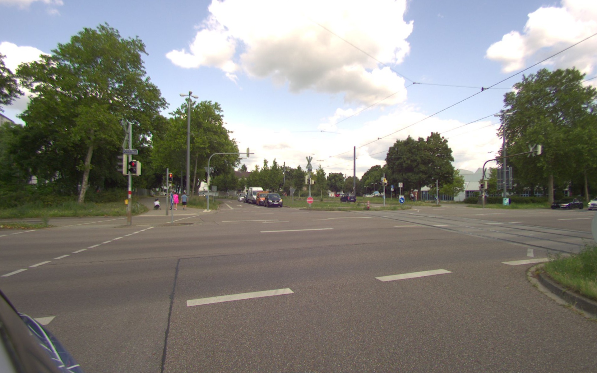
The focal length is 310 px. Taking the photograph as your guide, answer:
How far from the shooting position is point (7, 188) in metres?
27.5

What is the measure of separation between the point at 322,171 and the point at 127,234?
4644 cm

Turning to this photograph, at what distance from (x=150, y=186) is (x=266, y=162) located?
22.5 meters

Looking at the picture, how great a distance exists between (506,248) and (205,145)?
34246mm

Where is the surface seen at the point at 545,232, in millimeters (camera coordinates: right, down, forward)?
(9375, 1724, 11565)

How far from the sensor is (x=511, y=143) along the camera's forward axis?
44.8 metres

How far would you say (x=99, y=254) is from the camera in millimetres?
7479

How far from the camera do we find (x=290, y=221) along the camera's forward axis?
1623cm

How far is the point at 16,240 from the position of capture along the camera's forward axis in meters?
9.48

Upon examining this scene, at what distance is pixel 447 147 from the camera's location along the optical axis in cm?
5717

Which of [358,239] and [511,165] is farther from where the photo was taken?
[511,165]

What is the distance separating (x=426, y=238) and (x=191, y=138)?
3231cm

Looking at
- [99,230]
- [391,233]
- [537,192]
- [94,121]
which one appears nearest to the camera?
[391,233]

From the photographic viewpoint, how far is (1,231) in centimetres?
1150

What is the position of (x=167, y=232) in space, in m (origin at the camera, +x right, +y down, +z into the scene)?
(-4.67, 1.72, 11.50)

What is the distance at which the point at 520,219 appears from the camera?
57.4 ft

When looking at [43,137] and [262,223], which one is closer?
[262,223]

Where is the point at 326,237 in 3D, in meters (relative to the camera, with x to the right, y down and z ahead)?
(1.02, 1.63, 9.88)

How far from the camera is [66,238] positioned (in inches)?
392

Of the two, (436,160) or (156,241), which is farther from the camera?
(436,160)

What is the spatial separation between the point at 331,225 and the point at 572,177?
59483mm

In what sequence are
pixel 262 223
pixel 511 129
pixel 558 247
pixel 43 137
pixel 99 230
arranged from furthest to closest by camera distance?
pixel 511 129 → pixel 43 137 → pixel 262 223 → pixel 99 230 → pixel 558 247

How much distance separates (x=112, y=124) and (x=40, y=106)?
4.23 meters
